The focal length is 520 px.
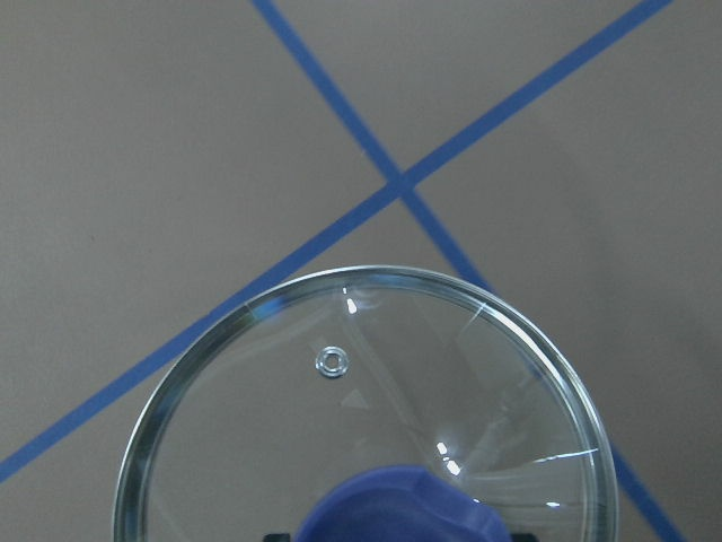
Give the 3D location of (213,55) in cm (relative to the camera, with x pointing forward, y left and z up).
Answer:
(31.2, 8.8, 13.0)

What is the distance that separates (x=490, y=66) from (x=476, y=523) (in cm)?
24.0

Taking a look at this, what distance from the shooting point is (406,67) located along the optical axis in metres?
0.301

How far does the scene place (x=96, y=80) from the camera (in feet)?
1.047

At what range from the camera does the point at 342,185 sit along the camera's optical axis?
0.300 m

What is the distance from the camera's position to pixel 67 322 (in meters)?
0.312

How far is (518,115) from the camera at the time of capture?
293 mm

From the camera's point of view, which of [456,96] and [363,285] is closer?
[363,285]

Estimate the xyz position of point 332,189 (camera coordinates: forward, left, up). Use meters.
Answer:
(0.301, 0.017, 0.048)

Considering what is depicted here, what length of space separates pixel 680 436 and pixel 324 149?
0.814ft

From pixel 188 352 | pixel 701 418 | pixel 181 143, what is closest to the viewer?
pixel 188 352

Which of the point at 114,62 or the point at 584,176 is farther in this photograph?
the point at 114,62

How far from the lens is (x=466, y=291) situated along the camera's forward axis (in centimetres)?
21.9

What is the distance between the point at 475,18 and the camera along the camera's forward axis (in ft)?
0.979

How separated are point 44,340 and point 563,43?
0.347m

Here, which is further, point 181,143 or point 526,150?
point 181,143

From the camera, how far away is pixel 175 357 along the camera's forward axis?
0.304m

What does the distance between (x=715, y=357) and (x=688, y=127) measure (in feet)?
0.408

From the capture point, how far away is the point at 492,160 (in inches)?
11.52

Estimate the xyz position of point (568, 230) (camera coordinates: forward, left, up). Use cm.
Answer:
(28.6, -11.3, 2.3)

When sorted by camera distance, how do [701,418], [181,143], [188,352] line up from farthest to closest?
[181,143]
[701,418]
[188,352]

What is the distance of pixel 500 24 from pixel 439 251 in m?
0.134

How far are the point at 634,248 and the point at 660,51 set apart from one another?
110mm
